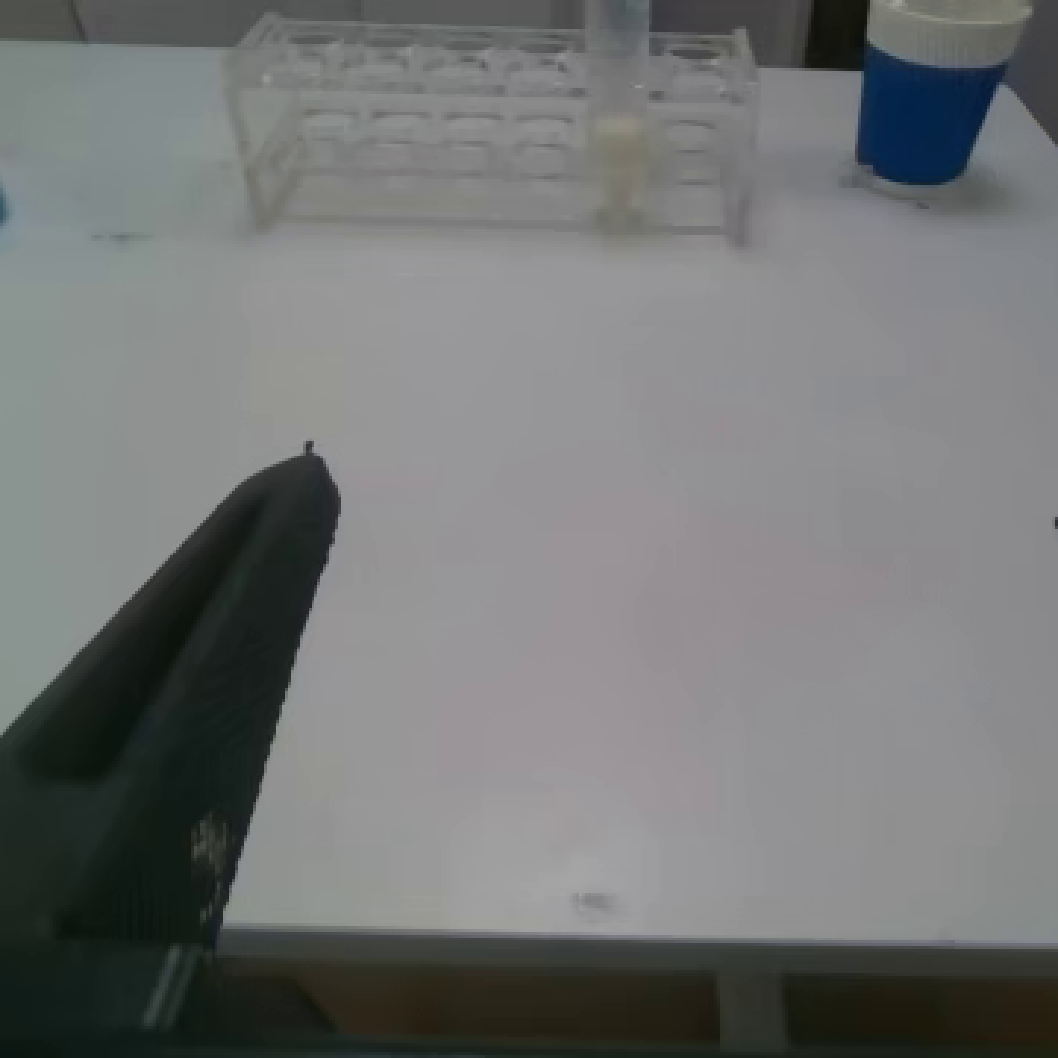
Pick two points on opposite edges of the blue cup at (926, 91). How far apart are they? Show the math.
Actual size: about 6.1 cm
Edges: (866, 86), (992, 97)
Apparent size = sqrt((992 - 866)^2 + (97 - 86)^2) = 126 px
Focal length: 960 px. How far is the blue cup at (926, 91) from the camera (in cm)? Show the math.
Distance from the camera = focal length * actual size / apparent size = 960 * 6.1 / 126 = 46.5 cm
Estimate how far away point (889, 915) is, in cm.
22.9
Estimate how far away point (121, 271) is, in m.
0.430
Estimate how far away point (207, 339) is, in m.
0.393
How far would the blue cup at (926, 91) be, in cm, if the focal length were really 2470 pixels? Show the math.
Distance from the camera = focal length * actual size / apparent size = 2470 * 6.1 / 126 = 119.6 cm
